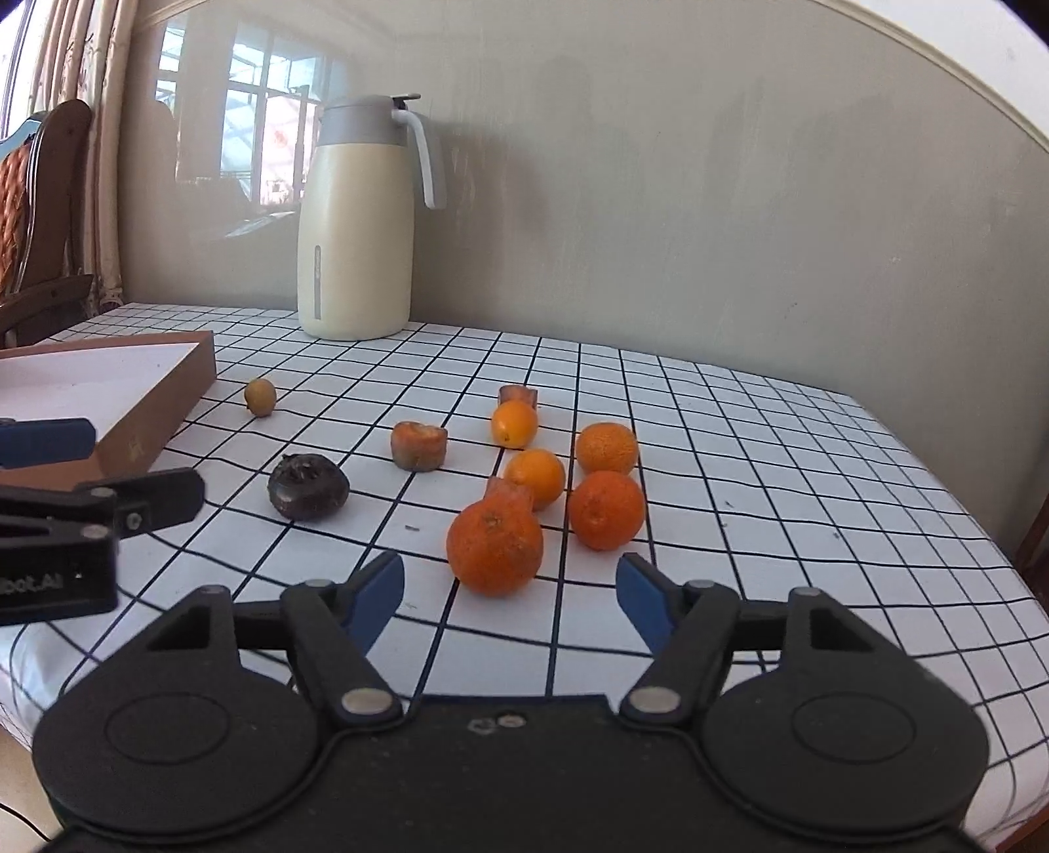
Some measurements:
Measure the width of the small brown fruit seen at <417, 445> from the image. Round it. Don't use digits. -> three centimetres
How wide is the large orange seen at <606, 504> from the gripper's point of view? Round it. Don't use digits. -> four centimetres
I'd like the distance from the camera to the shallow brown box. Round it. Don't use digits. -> thirty-five centimetres
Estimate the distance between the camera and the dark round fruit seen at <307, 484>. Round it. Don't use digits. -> twenty-four centimetres
